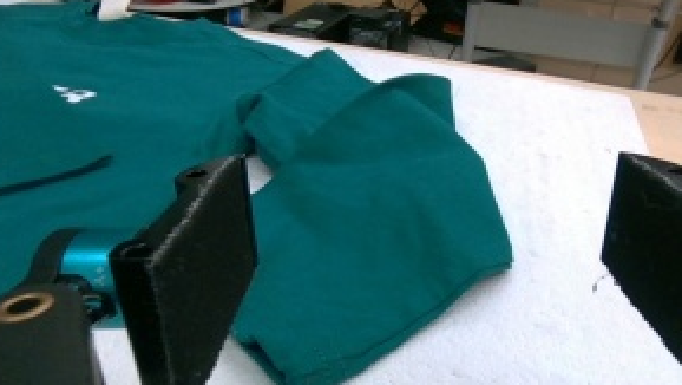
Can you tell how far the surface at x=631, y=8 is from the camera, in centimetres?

Approximately 187.3 centimetres.

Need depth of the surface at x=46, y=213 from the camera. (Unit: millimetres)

I'd estimate 223 millimetres.

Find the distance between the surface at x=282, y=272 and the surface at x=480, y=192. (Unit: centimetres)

About 9.0 centimetres apart.

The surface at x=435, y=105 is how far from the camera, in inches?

Roughly 11.0 inches from the viewpoint.

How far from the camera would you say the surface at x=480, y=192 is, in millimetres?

Approximately 216 millimetres.

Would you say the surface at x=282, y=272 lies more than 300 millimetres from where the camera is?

Nope

